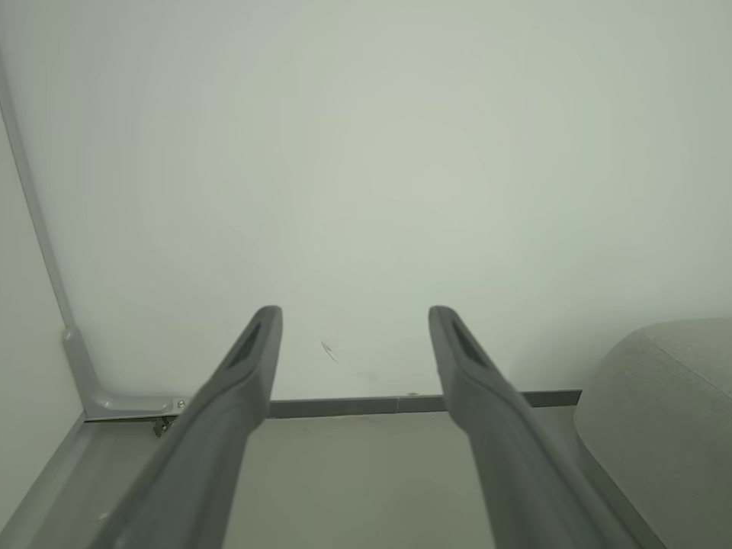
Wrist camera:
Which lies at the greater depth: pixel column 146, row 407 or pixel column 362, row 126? Pixel column 146, row 407.
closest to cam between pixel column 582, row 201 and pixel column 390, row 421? Pixel column 582, row 201.
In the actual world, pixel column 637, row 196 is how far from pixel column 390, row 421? 71.4cm.
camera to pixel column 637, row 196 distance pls 73.2cm.
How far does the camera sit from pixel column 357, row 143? 66.2cm.
